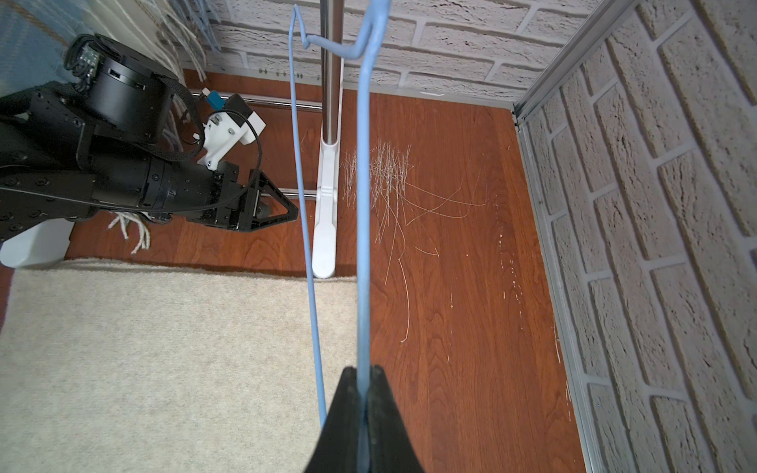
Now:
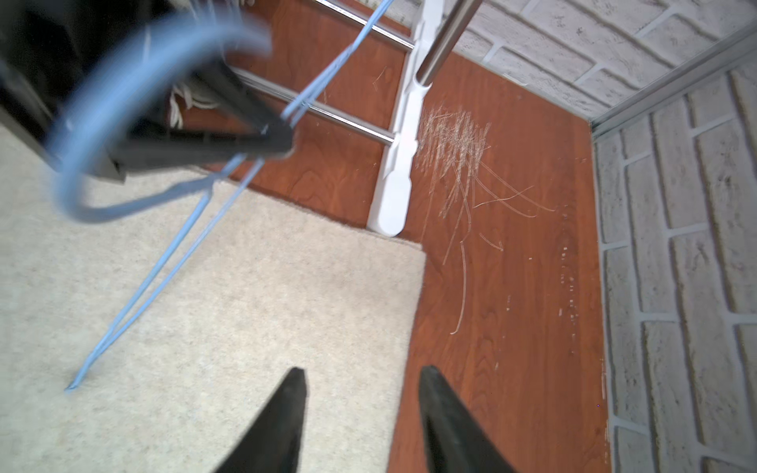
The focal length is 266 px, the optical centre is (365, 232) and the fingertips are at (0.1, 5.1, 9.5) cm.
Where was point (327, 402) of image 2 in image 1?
[297, 426]
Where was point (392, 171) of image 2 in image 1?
[318, 223]
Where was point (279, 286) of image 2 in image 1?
[243, 343]
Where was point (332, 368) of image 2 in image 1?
[297, 398]
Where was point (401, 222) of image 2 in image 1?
[332, 264]
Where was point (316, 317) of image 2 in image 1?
[277, 360]
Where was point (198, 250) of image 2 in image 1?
[177, 332]
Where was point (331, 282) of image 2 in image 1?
[285, 329]
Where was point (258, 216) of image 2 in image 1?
[217, 293]
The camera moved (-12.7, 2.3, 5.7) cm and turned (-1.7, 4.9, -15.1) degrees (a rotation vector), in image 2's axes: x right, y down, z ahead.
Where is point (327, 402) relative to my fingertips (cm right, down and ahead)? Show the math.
In image 1: (297, 426)
Lens distortion: small
With the camera's turn undone = (297, 426) rotated by (1.7, -4.9, 15.1) degrees = (226, 393)
Disparity in x = 226 - 327 = -101 px
Pixels from centre = 226 - 365 = -139 px
Depth = (focal length * move right - pixels from centre * move ahead) / disparity = (266 * (-12.7) - (-139) * 5.7) / (-101) = (-3378.2 - (-792.3)) / (-101) = -2585.9 / (-101) = 25.6 cm
Right of the camera ~ -3.7 cm
Down from the camera ~ 15.3 cm
From the fingertips = (right, down, depth) - fingertips = (-3.7, 15.3, 25.6) - (0.1, 5.1, 9.5) = (-3.8, 10.2, 16.1) cm
Would closing now pinch that exact spot? no
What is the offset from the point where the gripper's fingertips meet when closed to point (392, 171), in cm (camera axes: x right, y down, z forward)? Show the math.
In image 1: (318, 223)
Lens distortion: small
With the camera's turn undone = (318, 223) rotated by (1.7, -4.9, 15.1) degrees = (299, 200)
Disparity in x = 299 - 392 = -93 px
Pixels from centre = 299 - 365 = -66 px
Depth = (focal length * move right - pixels from centre * move ahead) / disparity = (266 * (-12.7) - (-66) * 5.7) / (-93) = (-3378.2 - (-376.2)) / (-93) = -3002 / (-93) = 32.3 cm
Right of the camera ~ 3.3 cm
Down from the camera ~ -6.9 cm
From the fingertips = (right, down, depth) - fingertips = (3.3, -6.9, 32.3) - (0.1, 5.1, 9.5) = (3.2, -12.0, 22.8) cm
Would closing now pinch that exact spot? no
